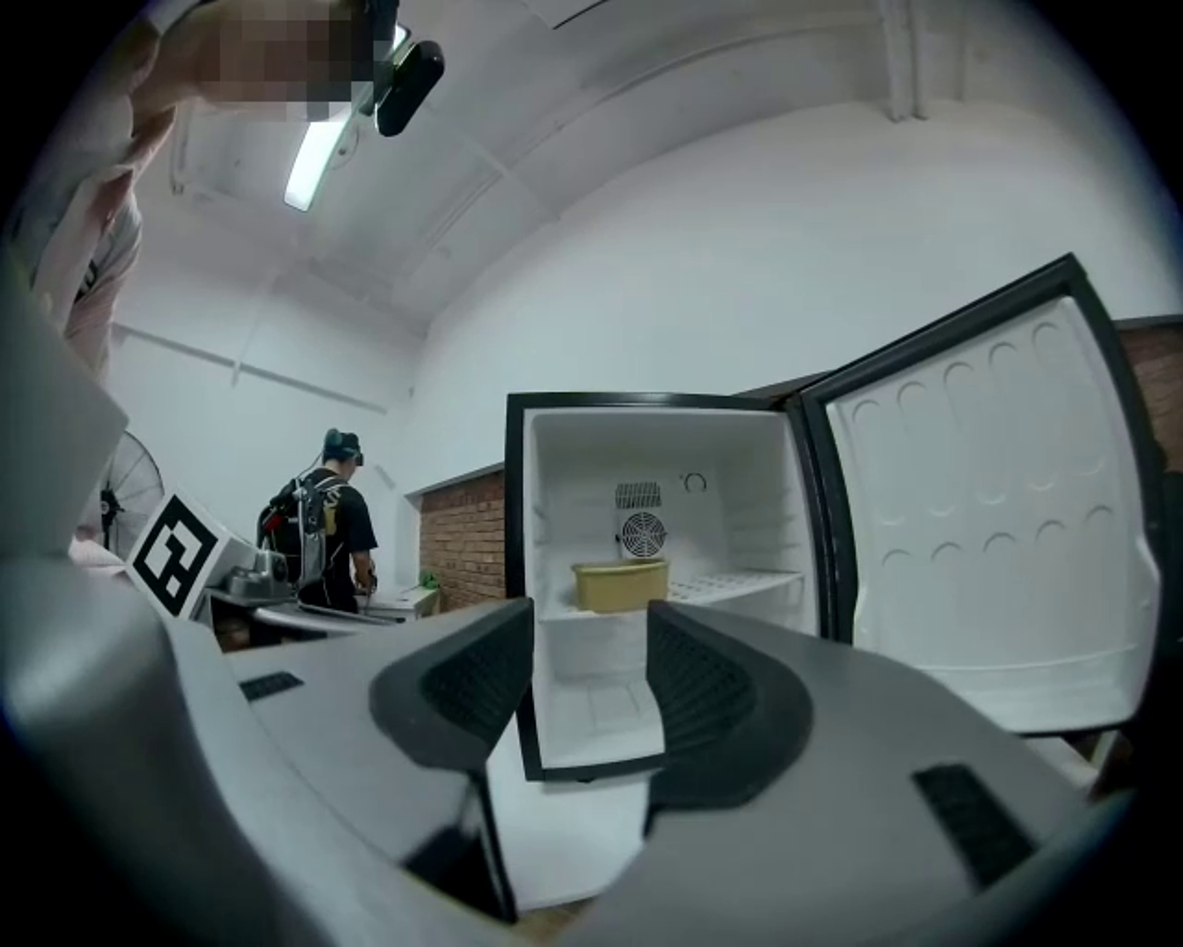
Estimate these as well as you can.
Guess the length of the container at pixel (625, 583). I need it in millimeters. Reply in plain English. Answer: The length of the container at pixel (625, 583) is about 104 mm.
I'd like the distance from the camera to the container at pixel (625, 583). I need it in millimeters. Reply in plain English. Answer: From the lens, the container at pixel (625, 583) is about 295 mm away.
